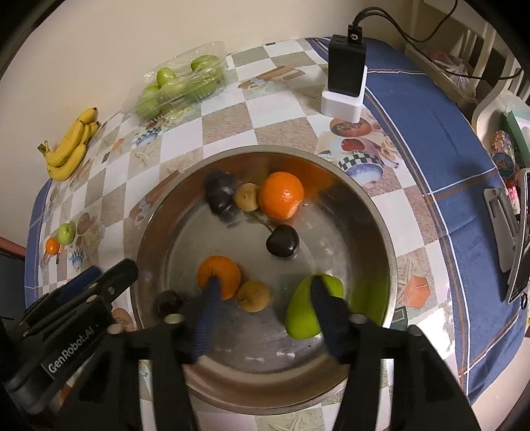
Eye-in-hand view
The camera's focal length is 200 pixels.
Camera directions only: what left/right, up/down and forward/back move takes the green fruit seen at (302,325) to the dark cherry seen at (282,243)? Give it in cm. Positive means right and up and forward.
(-1.3, +5.8, +3.1)
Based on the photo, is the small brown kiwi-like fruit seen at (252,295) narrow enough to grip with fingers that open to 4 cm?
Yep
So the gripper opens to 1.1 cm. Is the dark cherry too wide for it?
Yep
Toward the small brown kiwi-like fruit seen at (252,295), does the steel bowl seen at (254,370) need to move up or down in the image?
up
